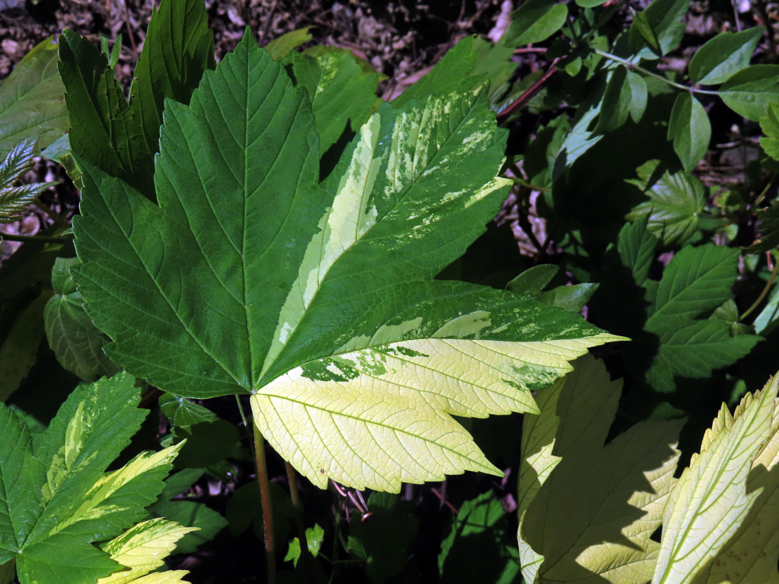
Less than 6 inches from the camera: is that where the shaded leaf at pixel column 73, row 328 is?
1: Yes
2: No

2

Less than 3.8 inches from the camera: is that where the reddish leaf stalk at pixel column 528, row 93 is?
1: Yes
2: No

2

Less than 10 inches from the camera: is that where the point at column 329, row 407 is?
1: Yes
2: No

1

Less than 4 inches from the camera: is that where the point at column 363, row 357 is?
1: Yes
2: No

2

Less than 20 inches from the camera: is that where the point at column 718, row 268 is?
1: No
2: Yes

2

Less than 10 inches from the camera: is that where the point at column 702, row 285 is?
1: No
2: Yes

2

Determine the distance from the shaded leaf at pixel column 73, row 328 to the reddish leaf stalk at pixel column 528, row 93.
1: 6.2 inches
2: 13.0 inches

1

